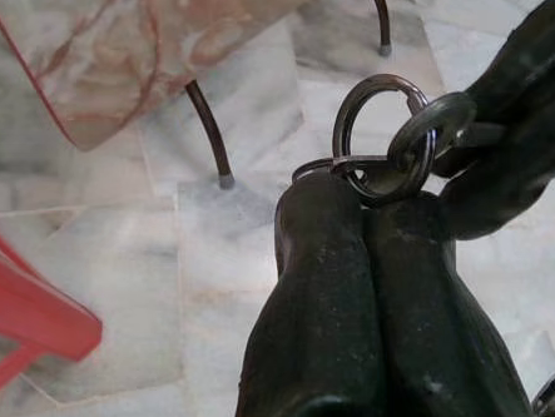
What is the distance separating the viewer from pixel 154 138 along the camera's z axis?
38.54 inches

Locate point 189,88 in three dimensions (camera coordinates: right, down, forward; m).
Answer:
(-0.138, -0.192, 0.811)

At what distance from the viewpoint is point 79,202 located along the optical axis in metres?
0.913

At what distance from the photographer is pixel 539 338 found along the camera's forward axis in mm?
845

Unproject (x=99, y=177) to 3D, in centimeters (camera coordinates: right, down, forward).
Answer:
(-31.7, -5.7, 93.6)

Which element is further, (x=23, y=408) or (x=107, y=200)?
(x=107, y=200)

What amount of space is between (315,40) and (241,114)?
0.876 feet

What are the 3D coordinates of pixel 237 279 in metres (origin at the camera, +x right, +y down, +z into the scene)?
(-0.065, 0.119, 0.862)

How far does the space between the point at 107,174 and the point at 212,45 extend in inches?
13.55

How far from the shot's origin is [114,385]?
0.782 meters

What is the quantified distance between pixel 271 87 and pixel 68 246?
0.493 m

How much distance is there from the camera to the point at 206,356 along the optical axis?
0.806 metres

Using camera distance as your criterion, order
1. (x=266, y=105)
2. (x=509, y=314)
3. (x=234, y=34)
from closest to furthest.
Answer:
(x=234, y=34), (x=509, y=314), (x=266, y=105)

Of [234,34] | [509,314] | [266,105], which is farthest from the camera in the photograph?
[266,105]

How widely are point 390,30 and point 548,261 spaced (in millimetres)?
622

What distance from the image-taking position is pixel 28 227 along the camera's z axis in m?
0.889

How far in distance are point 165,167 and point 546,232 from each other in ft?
2.417

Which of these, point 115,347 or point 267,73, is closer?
point 115,347

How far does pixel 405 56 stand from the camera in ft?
3.672

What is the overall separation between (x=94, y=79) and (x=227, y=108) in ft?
1.410

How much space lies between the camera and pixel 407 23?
117.2cm

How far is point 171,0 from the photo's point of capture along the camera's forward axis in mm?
617

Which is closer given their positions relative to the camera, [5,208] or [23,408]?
[23,408]
